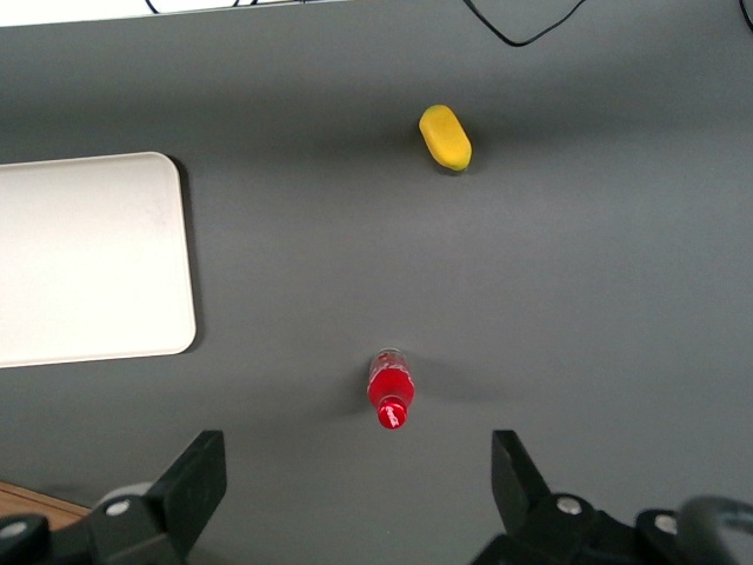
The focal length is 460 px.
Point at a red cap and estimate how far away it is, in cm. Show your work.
Pixel: (393, 412)
Endpoints: (392, 397), (392, 429)
Apparent size = 429 − 397 = 32 px
True size ≈ 2.9 cm
Distance = focal length × true size ÷ apparent size = 460 × 2.9 ÷ 32 = 41.7 cm
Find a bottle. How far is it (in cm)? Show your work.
Pixel: (391, 389)
Endpoints: (367, 389), (413, 389)
Apparent size = 413 − 367 = 46 px
True size ≈ 4.9 cm
Distance = focal length × true size ÷ apparent size = 460 × 4.9 ÷ 46 = 49.0 cm
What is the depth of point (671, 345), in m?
0.613
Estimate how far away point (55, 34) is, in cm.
58.3
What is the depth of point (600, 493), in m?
0.626
